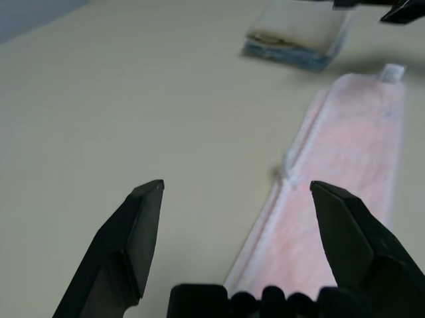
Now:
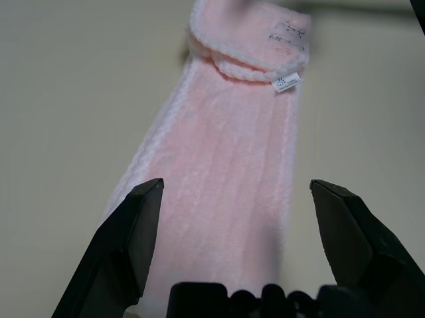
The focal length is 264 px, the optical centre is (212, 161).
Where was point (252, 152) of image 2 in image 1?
hidden
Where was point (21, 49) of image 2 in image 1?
[173, 117]
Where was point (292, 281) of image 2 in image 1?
out of view
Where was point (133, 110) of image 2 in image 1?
[254, 184]
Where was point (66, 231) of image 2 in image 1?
[206, 274]
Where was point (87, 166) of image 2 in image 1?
[220, 226]
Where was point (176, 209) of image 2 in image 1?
[286, 277]
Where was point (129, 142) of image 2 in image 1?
[251, 211]
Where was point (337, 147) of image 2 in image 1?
out of view
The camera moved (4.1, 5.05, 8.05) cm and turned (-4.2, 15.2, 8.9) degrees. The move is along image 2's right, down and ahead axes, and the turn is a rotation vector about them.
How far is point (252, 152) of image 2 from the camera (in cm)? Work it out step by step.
In image 1: hidden, so can't triangulate
Depth by eye ≈ 21.1 cm
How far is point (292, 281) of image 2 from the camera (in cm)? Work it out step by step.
In image 1: out of view, so can't triangulate
Depth by eye ≈ 16.2 cm
